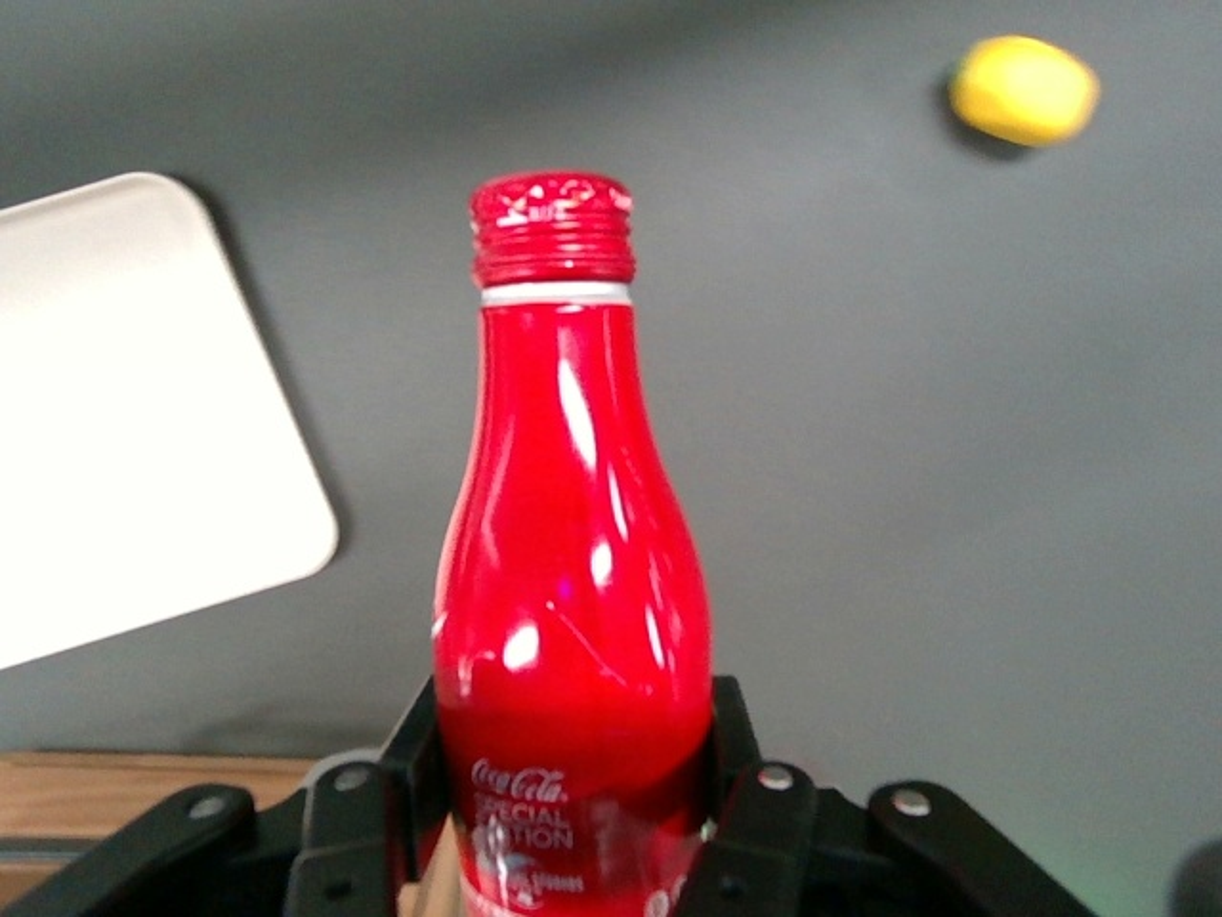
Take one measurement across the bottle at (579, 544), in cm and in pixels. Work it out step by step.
True size ~ 4.1 cm
Opposite edges: (445, 544), (692, 544)
Size in the image = 692 - 445 = 247 px
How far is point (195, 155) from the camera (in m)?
0.44
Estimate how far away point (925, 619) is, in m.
0.55
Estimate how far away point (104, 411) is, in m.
0.47
